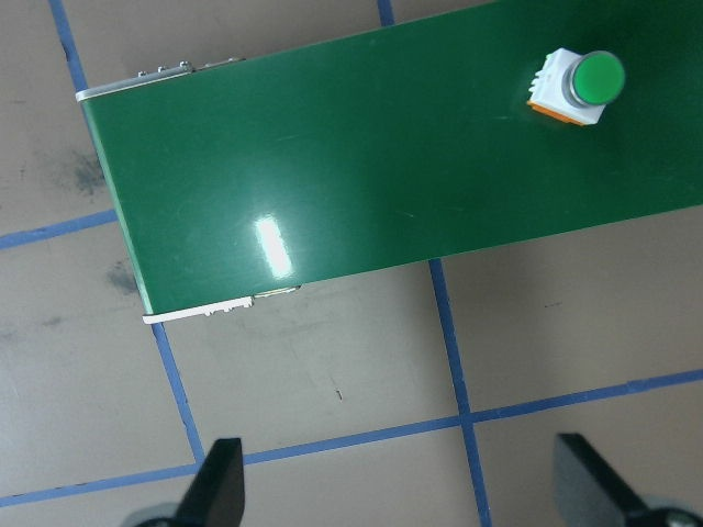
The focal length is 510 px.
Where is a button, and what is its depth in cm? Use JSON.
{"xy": [580, 86], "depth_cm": 28.6}
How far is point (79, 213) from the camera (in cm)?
41.7
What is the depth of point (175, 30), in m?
0.384
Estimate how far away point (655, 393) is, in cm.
42.7
